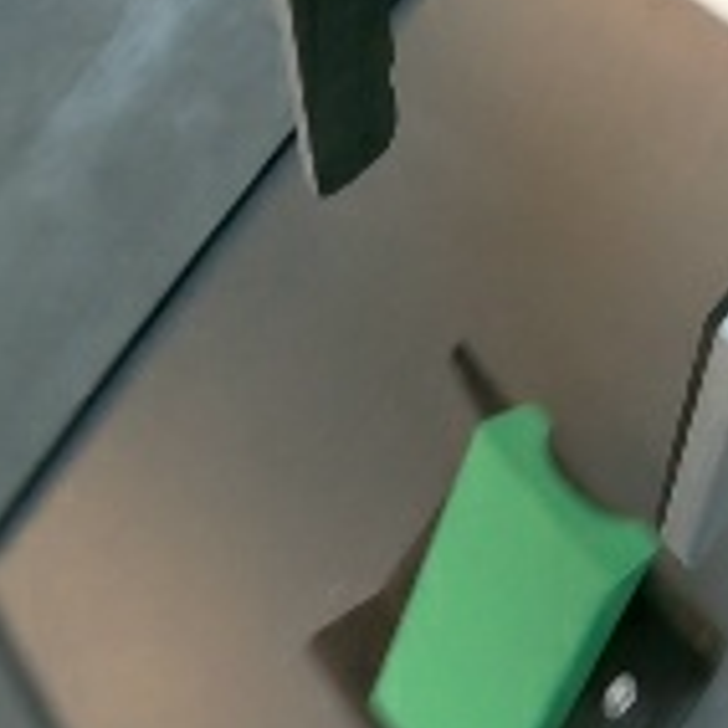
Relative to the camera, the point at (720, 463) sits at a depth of 111 mm.
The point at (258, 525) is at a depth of 381 mm.
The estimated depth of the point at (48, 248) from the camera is 417 mm.
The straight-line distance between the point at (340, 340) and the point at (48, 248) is 148 mm.
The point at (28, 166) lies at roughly 412 mm from the camera.
